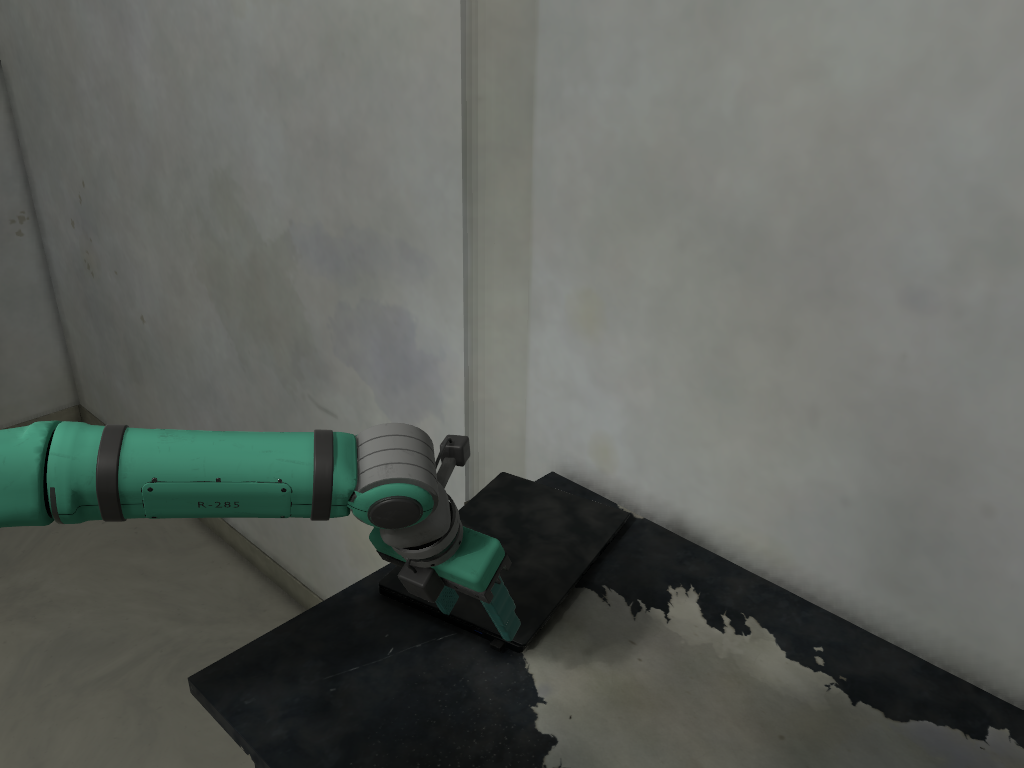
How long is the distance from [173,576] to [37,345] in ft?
3.529

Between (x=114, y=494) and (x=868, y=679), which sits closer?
(x=114, y=494)

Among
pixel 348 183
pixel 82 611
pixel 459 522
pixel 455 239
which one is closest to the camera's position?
pixel 459 522

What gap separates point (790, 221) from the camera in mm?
1040

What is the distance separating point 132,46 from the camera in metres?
1.944

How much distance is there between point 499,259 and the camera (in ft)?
4.557

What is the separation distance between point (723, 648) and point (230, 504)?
26.46 inches

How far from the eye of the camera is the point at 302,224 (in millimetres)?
1684

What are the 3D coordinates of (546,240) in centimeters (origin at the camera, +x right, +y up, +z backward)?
(5.3, 22.0, -132.9)

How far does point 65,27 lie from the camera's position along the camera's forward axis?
2.160 metres

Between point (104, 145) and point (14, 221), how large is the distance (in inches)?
28.29

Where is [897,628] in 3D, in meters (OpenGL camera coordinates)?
(0.494, -0.313, -1.112)

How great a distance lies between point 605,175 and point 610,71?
13.7cm

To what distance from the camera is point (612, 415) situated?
1.347 meters

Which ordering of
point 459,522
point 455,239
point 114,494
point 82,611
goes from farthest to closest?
point 82,611 → point 455,239 → point 459,522 → point 114,494

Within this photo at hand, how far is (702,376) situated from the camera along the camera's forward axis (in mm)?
1203

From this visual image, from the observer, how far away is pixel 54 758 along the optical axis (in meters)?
1.807

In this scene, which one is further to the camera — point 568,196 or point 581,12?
point 568,196

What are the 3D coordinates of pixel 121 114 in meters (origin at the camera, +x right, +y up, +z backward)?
(-0.941, 0.649, -2.092)

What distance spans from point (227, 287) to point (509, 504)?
1.008 metres

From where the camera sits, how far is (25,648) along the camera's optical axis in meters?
2.089

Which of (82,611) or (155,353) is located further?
(155,353)

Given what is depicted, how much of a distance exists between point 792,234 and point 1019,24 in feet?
1.017
